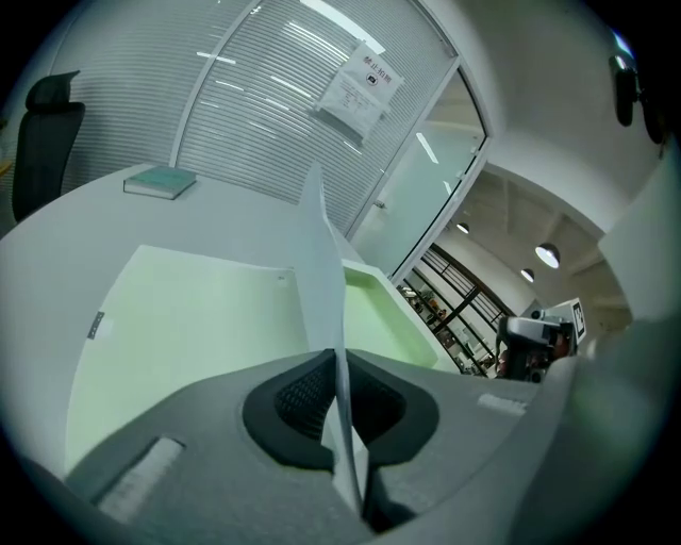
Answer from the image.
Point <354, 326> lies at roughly 299 millimetres from the camera.
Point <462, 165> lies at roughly 1265 millimetres from the camera.
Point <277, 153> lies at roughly 667 millimetres from the camera.
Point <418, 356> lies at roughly 270 millimetres from the camera.
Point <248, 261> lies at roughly 302 millimetres from the camera.
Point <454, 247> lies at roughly 5086 millimetres from the camera.
